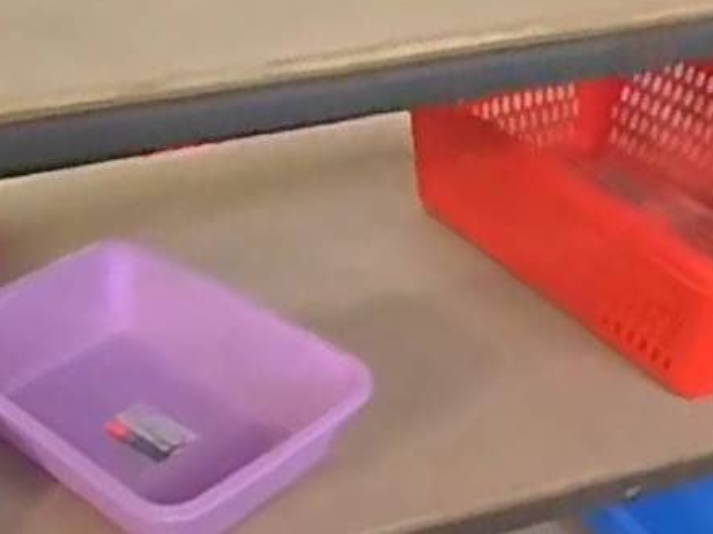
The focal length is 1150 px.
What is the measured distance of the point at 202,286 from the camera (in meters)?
1.018

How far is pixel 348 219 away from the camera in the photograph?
3.863 ft

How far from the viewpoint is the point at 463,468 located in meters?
0.911

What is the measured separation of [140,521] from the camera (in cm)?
76.2

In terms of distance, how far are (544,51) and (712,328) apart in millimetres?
353

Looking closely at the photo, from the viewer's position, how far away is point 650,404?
983 mm

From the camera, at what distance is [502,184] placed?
120.1cm

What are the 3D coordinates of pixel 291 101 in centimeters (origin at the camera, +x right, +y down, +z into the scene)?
(-3.6, -9.0, 62.3)

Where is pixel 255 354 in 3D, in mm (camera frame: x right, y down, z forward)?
(-93, 79, 1036)

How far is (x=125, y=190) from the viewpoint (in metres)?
1.158

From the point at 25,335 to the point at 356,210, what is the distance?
1.262 ft

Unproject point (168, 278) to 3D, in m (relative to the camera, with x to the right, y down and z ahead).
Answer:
(-0.168, 0.010, 1.006)

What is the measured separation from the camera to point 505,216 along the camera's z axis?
118.0cm

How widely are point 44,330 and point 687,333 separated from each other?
518 millimetres

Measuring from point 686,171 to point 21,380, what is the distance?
0.726 m

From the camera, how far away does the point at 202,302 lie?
102.0cm
